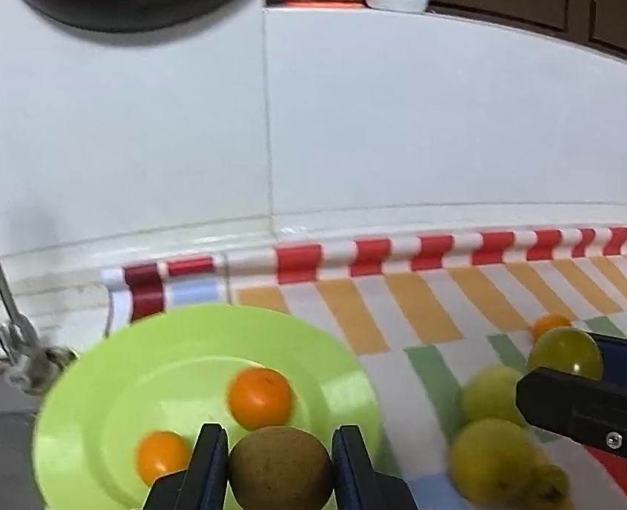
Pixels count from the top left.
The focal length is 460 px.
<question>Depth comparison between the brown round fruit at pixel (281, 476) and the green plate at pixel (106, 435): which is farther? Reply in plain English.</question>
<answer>Comparing the brown round fruit at pixel (281, 476) with the green plate at pixel (106, 435), the object at greater depth is the green plate.</answer>
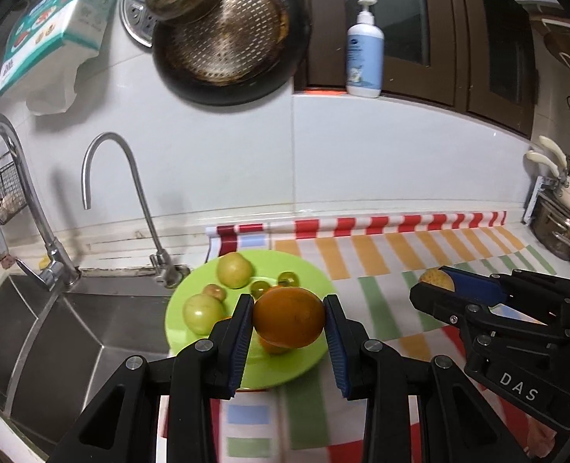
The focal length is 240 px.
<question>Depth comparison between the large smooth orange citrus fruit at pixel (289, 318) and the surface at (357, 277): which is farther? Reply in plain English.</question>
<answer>Comparing the large smooth orange citrus fruit at pixel (289, 318) with the surface at (357, 277), the object at greater depth is the surface at (357, 277).</answer>
